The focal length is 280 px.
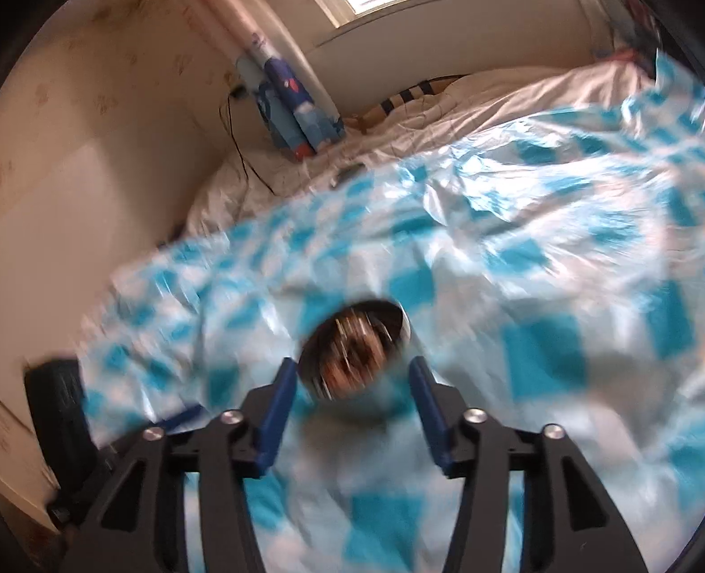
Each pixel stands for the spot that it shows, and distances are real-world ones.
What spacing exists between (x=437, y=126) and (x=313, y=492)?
70.4cm

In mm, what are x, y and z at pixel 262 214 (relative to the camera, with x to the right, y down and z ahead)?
(-252, -202, 726)

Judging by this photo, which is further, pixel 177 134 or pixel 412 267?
pixel 177 134

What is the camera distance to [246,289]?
46.3cm

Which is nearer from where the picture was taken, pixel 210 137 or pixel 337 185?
pixel 337 185

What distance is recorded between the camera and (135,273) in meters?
0.479

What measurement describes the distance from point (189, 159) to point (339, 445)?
1.216 meters

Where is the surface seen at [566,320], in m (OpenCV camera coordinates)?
(0.141, 0.021, 0.141)

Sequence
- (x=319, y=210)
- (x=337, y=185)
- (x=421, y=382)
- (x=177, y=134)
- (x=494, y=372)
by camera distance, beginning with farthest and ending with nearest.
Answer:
(x=177, y=134) → (x=337, y=185) → (x=319, y=210) → (x=494, y=372) → (x=421, y=382)

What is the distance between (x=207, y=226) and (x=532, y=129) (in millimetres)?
794

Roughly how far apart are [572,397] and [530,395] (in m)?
0.030

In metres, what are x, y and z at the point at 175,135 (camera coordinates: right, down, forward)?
(-0.761, -0.661, 0.875)

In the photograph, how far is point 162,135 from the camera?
817 millimetres

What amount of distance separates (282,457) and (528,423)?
0.604 feet

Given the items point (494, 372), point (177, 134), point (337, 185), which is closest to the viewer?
point (494, 372)

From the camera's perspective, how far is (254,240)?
0.630m

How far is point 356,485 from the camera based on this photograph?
15.4 cm

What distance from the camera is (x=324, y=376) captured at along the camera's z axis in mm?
210

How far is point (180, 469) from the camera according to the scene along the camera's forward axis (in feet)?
0.197

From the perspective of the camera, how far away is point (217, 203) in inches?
28.30

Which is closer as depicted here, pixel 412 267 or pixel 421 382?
pixel 421 382

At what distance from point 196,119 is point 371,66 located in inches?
32.71

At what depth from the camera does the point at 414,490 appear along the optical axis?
5.29 inches
